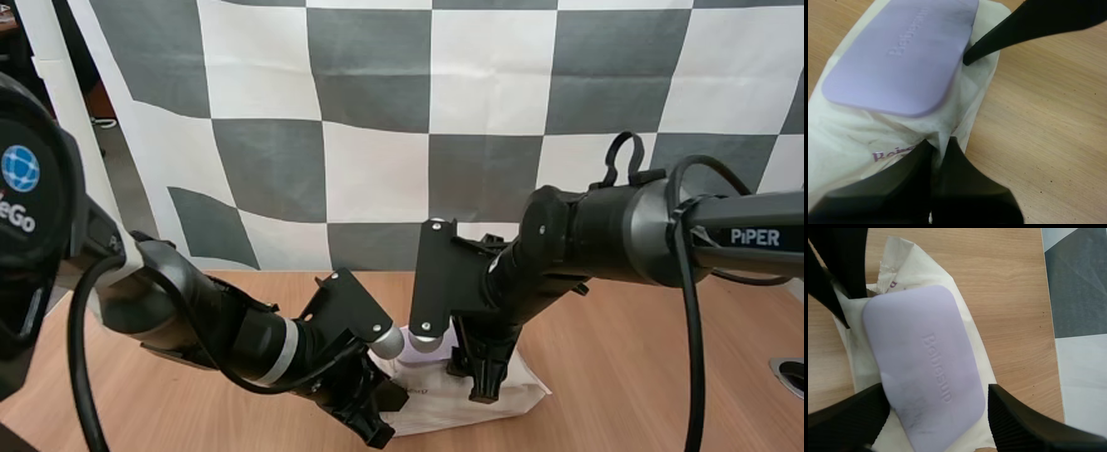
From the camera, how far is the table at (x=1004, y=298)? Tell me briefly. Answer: About 0.261 meters.
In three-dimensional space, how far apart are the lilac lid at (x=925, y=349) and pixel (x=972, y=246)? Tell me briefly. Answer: Looks like 0.184 meters.
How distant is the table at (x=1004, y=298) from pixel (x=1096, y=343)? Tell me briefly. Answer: Just about 0.151 meters.
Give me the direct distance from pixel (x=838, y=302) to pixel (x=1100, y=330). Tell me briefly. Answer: 0.313 meters
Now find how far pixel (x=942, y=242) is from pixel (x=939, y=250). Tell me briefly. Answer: About 0.012 meters, straight-line.
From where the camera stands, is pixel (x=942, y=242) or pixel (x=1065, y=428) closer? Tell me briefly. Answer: Pretty sure it's pixel (x=1065, y=428).
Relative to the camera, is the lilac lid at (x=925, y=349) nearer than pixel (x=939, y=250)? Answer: Yes.
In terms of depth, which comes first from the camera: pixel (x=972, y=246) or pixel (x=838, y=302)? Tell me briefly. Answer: Pixel (x=838, y=302) is nearer.
